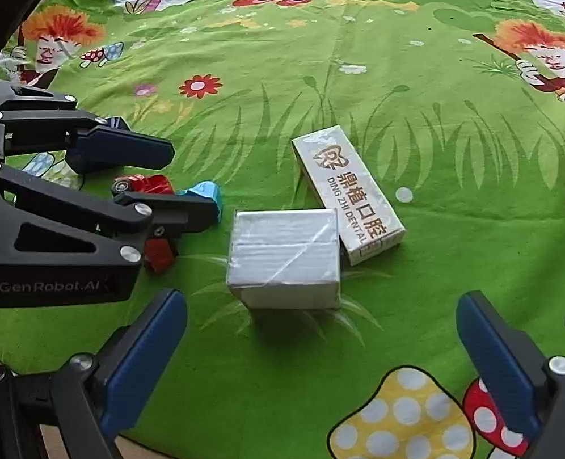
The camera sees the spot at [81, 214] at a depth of 10.6 cm.
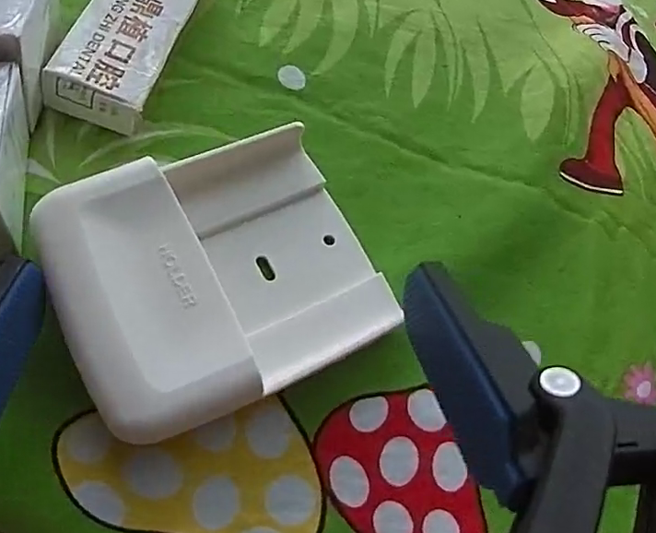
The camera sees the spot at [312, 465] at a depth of 13.9 cm.
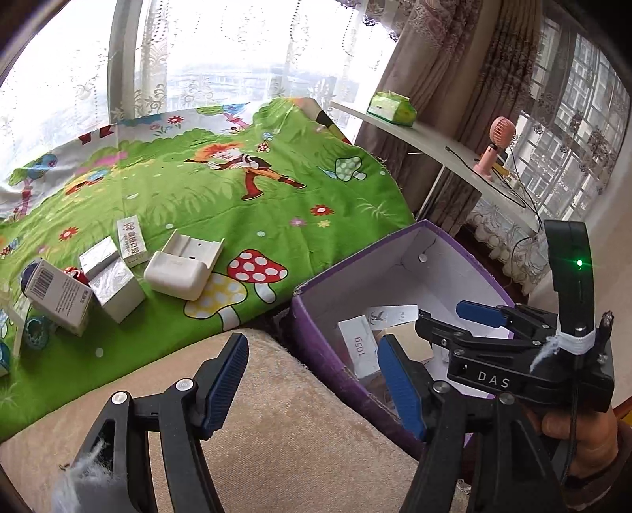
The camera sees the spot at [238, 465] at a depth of 9.2 cm.
